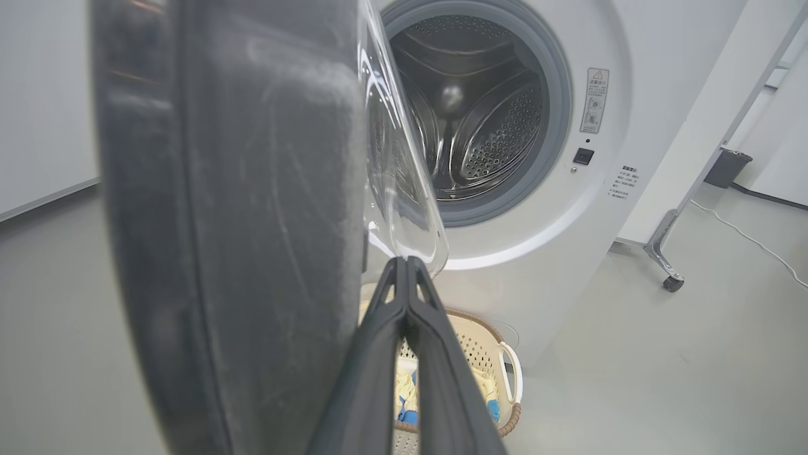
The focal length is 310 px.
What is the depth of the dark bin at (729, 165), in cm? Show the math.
True span ≈ 29.9 cm
Edge pixels: (719, 186), (737, 151)
Span in the image = √((737 - 719)² + (186 - 151)²) = 39 px
Distance = focal length × true span / span in the image = 310 × 29.9 / 39 = 237.7 cm
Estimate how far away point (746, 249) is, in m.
1.448
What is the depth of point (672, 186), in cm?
104.9
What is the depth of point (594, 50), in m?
0.370
